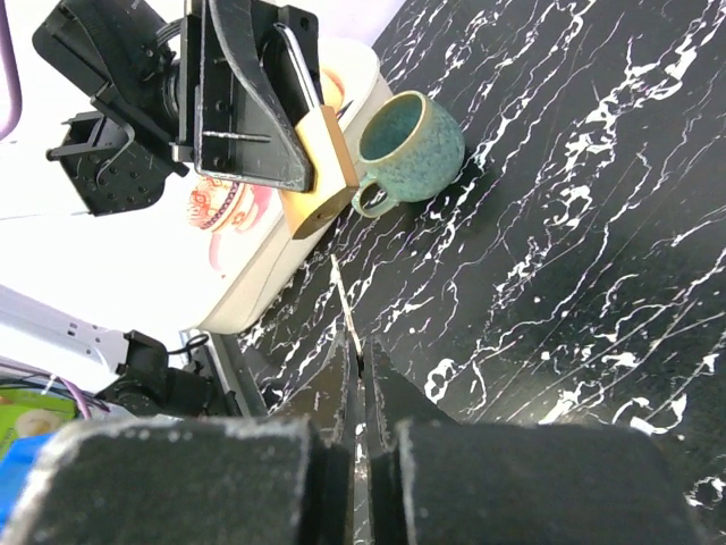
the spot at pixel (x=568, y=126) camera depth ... 16.6 inches
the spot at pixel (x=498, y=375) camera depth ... 14.3 inches
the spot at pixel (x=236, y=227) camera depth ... 26.8 inches
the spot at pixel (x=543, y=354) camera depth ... 13.6 inches
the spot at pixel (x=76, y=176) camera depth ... 13.0 inches
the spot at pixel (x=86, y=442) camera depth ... 1.3 inches
